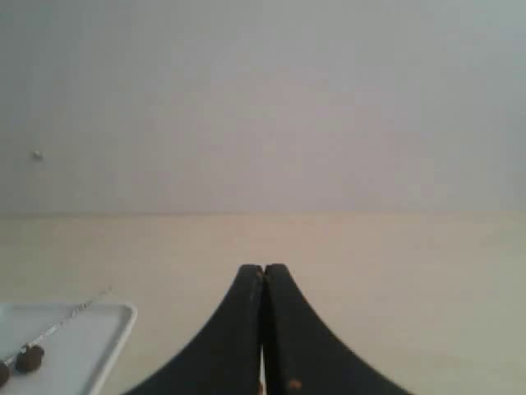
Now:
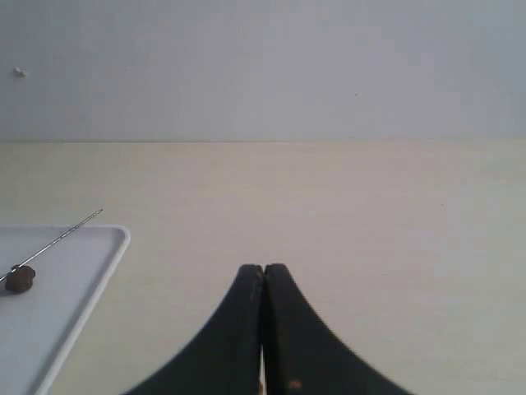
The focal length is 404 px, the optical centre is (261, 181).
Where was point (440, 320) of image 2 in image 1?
out of view
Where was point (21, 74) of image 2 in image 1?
[40, 157]
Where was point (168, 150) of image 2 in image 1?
[174, 223]
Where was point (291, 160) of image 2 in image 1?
[291, 232]
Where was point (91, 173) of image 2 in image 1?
[100, 248]
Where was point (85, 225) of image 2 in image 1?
[92, 301]
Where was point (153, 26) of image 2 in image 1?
[163, 112]
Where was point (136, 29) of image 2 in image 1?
[147, 115]
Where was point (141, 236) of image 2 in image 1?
[147, 313]
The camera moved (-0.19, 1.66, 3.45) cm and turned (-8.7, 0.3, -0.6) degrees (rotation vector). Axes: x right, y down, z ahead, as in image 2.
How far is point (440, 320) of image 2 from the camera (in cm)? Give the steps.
Match in image 1: out of view, so can't triangulate
Estimated depth ~ 36.8 cm
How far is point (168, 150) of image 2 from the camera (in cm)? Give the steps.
Match in image 1: (174, 223)
Lens distortion: small
Corrected for the turn = (174, 223) rotated by (8.7, -0.3, 0.6) degrees = (172, 161)
Disparity in y = 161 - 150 = 11 px
Pixels from centre = 161 - 181 = -20 px
Depth = (focal length * move down - pixels from centre * move ahead) / disparity = (404 * 1.66 - (-20) * 3.45) / 11 = (670.64 - (-69)) / 11 = 739.64 / 11 = 67.2 cm
